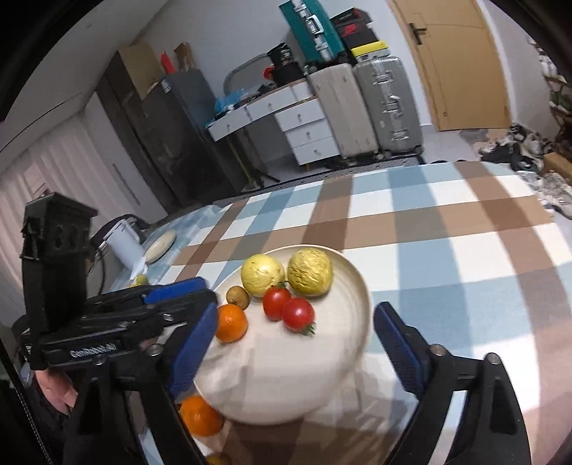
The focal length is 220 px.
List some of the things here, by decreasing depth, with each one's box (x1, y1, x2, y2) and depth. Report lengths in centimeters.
silver suitcase: [309, 64, 379, 158], 119.5 cm
silver suitcase: [354, 56, 423, 157], 103.9 cm
white pitcher: [104, 219, 147, 279], 83.7 cm
white plate: [145, 230, 177, 263], 81.9 cm
yellow wrinkled fruit: [241, 254, 285, 297], 22.5 cm
red cherry tomato: [262, 286, 292, 321], 20.8 cm
yellow wrinkled fruit: [287, 248, 334, 296], 19.9 cm
red cherry tomato: [282, 298, 315, 336], 18.6 cm
white plate: [194, 245, 373, 425], 17.4 cm

